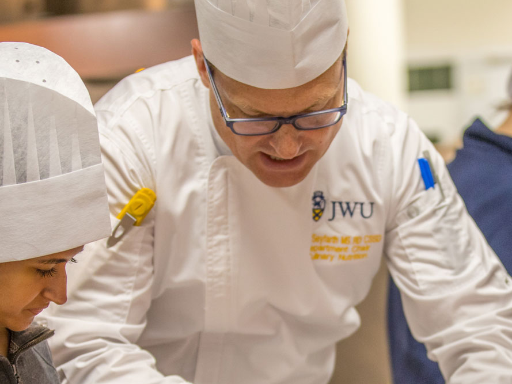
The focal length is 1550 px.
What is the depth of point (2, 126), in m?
1.496
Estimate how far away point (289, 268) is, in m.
1.905
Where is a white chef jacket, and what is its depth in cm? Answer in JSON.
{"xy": [275, 288], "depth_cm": 190.5}
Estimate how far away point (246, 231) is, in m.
1.878
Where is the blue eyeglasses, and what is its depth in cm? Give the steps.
Pixel: (280, 122)
Endpoints: (220, 114), (346, 113)
Apparent size = √((346 - 220)² + (114 - 113)²) = 126 px
Physical size ≈ 14.3 cm
Distance from the camera = focal length × physical size / apparent size = 1550 × 14.3 / 126 = 175.9 cm
